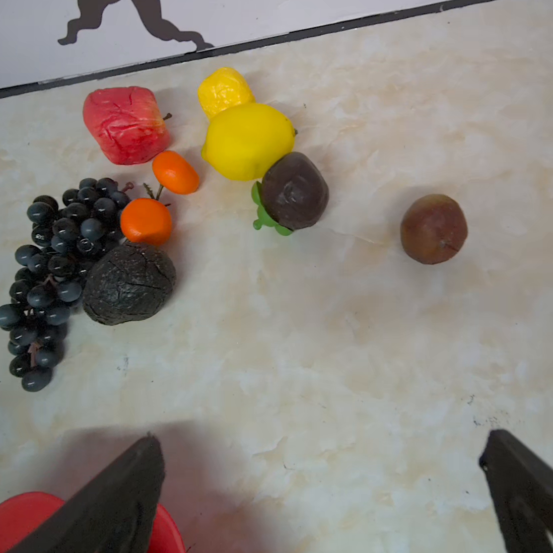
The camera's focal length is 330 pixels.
Pulling the brown pear toward the side edge of the photo it's farthest from: right or left? Left.
For the avocado to come early in a sideways sweep across the picture, which side should the sweep start on, right or left? Left.
Which side should I shove the brown pear from, right or left, so it slides out of the frame across the closer side edge? Left.
To slide the avocado to the horizontal centre of the photo, which way should it move, left or right? Right.
